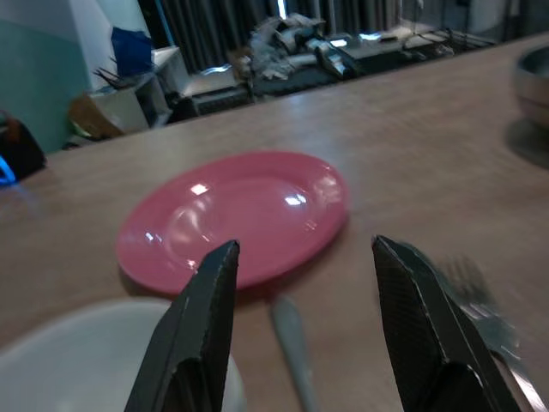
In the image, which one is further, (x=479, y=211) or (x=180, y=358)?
(x=479, y=211)

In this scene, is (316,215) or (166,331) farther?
(316,215)

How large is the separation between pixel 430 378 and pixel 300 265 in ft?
0.620

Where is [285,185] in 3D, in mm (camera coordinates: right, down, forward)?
(7, -19, 340)

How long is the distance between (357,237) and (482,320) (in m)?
0.102

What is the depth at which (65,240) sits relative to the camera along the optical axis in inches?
14.21

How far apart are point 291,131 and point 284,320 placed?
315mm

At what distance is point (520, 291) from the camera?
202mm

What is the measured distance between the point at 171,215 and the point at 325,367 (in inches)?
8.29

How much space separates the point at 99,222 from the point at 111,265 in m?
0.094

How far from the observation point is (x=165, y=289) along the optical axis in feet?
0.802

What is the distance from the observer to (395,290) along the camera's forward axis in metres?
0.089

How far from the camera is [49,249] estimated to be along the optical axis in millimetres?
353

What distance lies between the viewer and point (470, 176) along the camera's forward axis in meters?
0.308

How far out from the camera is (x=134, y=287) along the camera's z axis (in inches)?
10.81

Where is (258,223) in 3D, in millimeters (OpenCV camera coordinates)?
(-17, 15, 301)

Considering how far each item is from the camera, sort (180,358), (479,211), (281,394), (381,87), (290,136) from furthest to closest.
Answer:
(381,87) → (290,136) → (479,211) → (281,394) → (180,358)

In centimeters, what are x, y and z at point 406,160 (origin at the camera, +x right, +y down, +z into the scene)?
(12.7, -4.5, 35.3)

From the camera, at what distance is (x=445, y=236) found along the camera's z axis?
252mm

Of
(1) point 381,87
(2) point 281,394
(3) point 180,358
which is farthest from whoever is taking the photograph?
(1) point 381,87

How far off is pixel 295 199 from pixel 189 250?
102 millimetres

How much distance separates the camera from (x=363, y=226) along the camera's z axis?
0.917 feet
